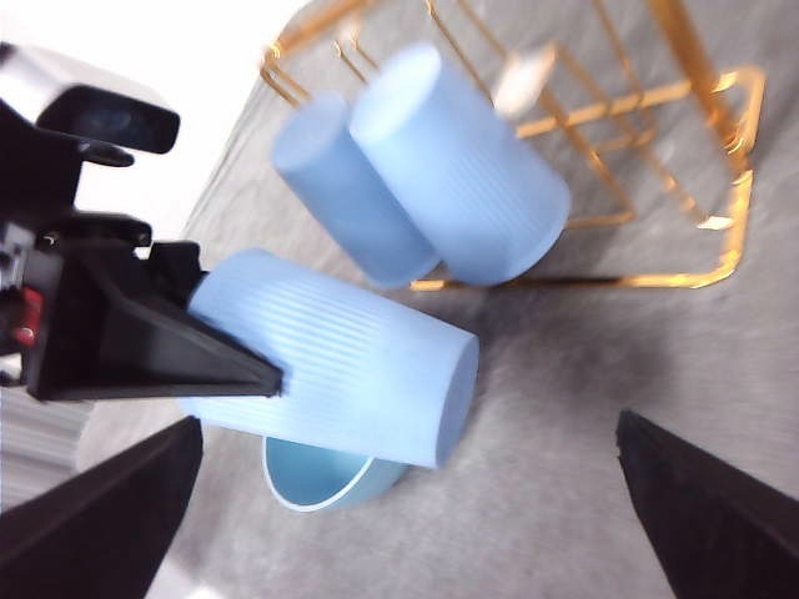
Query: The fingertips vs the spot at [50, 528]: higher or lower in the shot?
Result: Higher
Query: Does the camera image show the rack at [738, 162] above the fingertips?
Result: Yes
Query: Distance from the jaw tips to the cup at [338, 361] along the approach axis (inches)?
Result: 2.8 inches
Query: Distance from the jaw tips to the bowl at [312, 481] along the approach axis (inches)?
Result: 7.7 inches
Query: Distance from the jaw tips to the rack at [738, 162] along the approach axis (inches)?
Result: 7.2 inches
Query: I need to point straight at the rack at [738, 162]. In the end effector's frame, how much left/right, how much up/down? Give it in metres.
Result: Right 0.163 metres and up 0.033 metres
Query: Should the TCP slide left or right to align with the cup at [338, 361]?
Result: Left
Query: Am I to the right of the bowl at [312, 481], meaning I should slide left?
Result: Yes
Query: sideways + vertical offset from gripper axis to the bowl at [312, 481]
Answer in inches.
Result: Left 2.5 inches and down 6.8 inches
